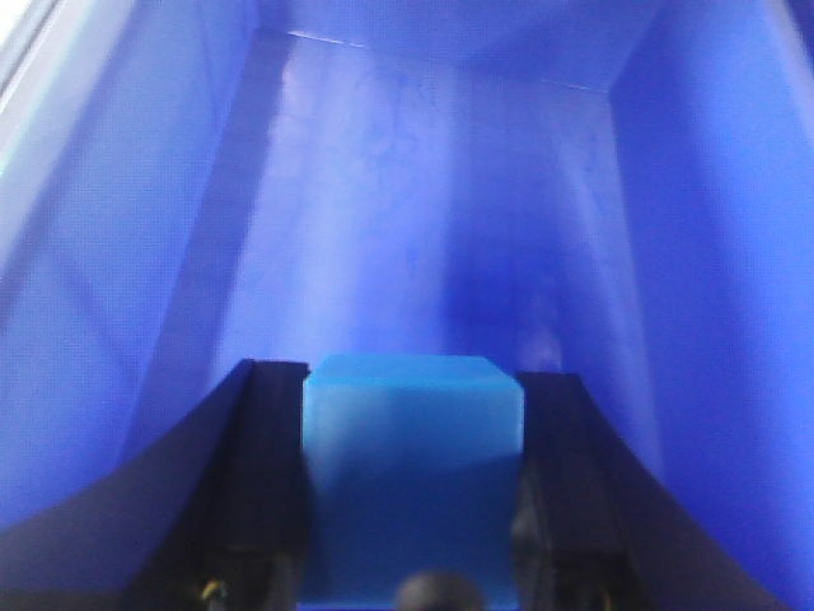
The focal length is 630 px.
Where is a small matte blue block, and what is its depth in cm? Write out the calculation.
Position in the image: (413, 438)
Opposite edges: (410, 574), (413, 355)
Apparent span = √((413 - 410)² + (574 - 355)²) = 219 px
True span ≈ 3.2 cm
Depth = focal length × true span / apparent span = 630 × 3.2 / 219 = 9.2 cm
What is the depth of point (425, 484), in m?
0.091
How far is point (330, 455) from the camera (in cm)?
8.9
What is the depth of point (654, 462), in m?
0.376
